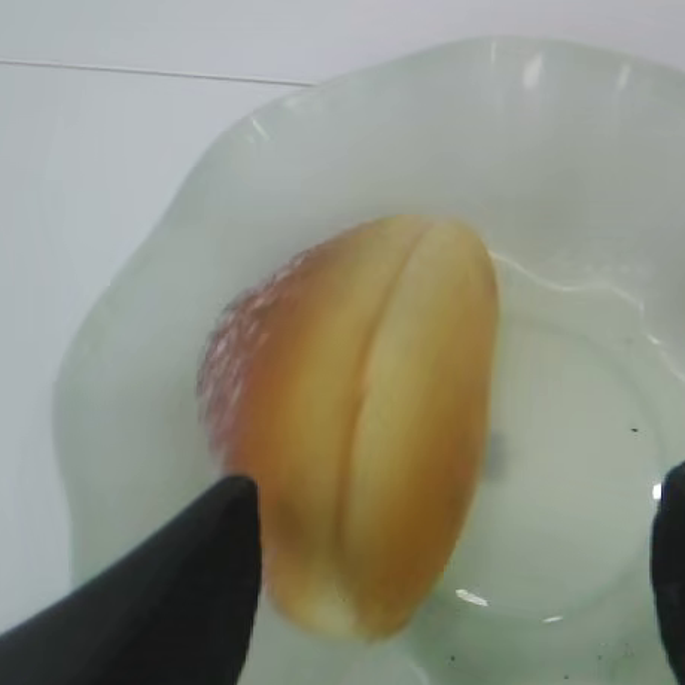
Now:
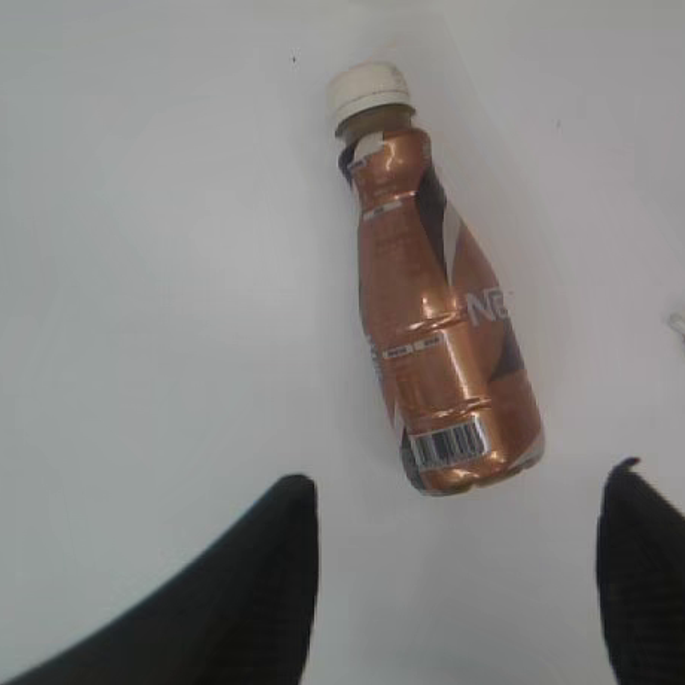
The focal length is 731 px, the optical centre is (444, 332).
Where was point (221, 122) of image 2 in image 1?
out of view
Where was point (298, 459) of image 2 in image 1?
out of view
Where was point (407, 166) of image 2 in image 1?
out of view
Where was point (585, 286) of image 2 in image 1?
out of view
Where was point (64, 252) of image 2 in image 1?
out of view
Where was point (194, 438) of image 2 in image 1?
out of view
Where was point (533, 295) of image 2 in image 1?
out of view
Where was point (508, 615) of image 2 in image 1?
out of view
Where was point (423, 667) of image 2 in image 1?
out of view
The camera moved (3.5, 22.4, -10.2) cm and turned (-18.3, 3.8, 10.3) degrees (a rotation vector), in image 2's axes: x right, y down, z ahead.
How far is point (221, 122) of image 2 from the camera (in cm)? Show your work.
In image 1: out of view, so can't triangulate
Depth by eye ≈ 31.1 cm
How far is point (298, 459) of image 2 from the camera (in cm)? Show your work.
In image 1: out of view, so can't triangulate
Depth by eye ≈ 31.2 cm
